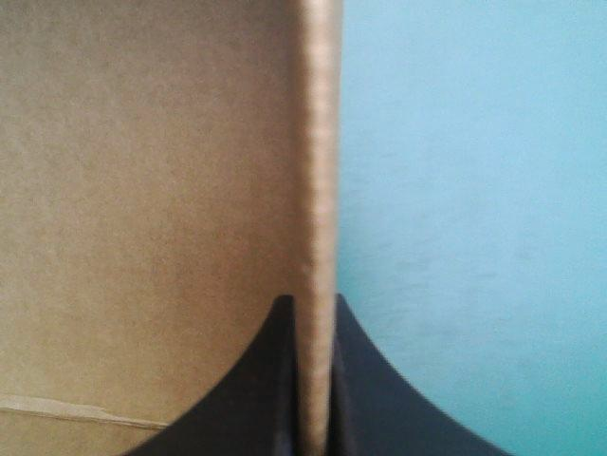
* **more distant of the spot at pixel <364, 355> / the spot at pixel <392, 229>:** the spot at pixel <392, 229>
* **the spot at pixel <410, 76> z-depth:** 286 mm
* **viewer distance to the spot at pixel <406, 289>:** 282 mm
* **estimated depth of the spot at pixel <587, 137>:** 282 mm
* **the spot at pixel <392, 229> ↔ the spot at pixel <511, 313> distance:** 86 mm
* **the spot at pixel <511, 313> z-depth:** 281 mm
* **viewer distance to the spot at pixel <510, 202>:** 282 mm
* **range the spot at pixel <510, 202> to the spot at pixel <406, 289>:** 81 mm
